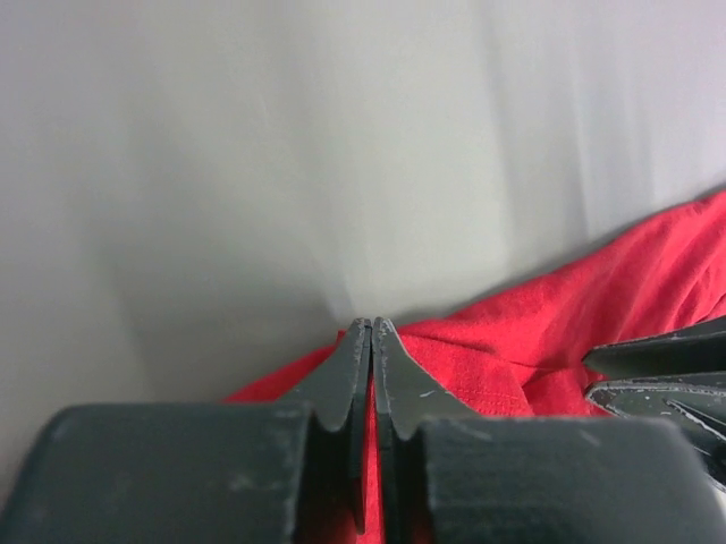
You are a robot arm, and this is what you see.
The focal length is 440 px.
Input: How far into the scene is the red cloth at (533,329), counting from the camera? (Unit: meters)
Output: Somewhere near 0.222 m.
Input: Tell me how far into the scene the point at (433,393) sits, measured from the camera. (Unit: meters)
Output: I'd estimate 0.084 m.
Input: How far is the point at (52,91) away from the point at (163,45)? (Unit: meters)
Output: approx 0.030 m
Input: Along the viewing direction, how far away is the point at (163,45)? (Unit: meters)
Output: About 0.117 m.
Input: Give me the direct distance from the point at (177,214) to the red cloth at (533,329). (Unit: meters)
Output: I'd say 0.174 m.
